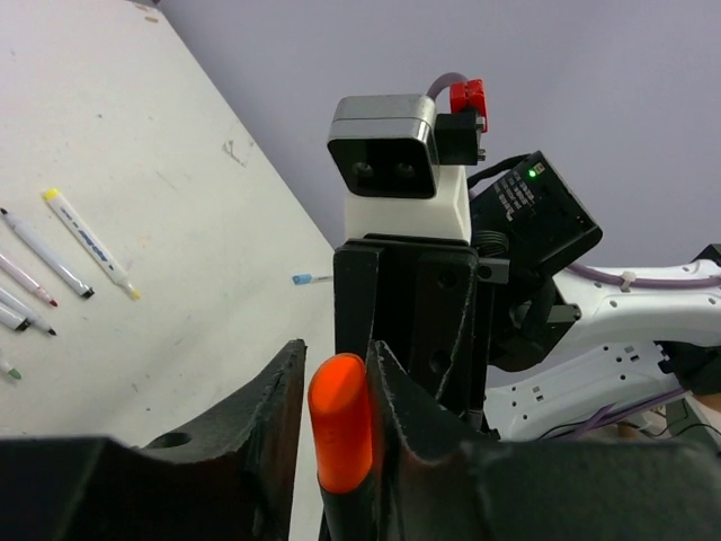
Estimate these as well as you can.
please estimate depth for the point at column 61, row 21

48.5cm.

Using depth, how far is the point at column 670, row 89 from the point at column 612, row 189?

15.1cm.

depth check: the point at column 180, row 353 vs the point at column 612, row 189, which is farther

The point at column 612, row 189.

